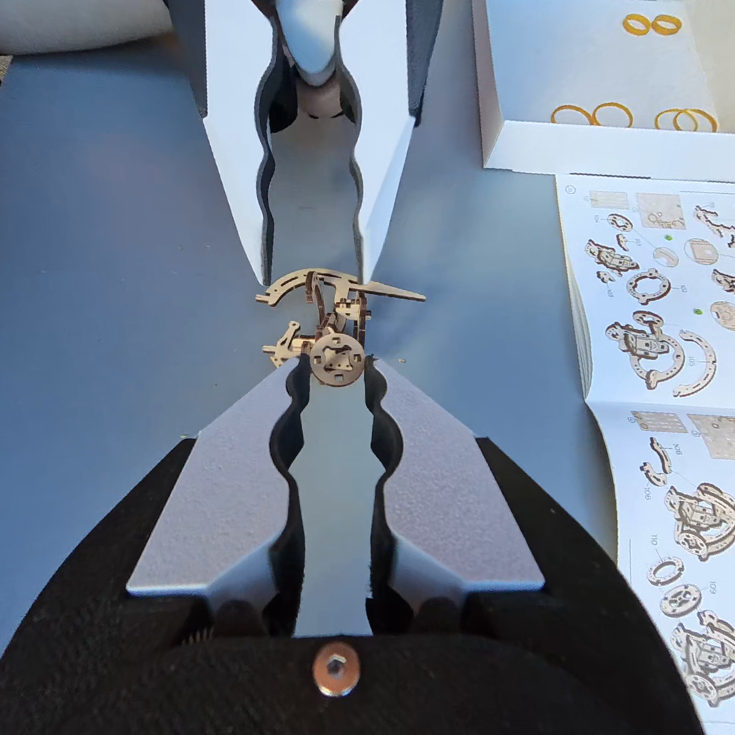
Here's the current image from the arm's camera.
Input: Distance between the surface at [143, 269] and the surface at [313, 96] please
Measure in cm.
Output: About 13.2 cm
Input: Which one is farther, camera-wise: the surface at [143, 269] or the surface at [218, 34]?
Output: The surface at [143, 269]
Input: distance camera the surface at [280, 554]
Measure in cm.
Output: About 6.7 cm
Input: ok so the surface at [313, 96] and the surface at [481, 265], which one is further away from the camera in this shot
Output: The surface at [481, 265]
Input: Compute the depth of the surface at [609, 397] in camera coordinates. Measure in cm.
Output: About 22.2 cm
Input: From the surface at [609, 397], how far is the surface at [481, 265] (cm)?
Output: About 10.3 cm
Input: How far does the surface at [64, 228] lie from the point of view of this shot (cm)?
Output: About 23.3 cm
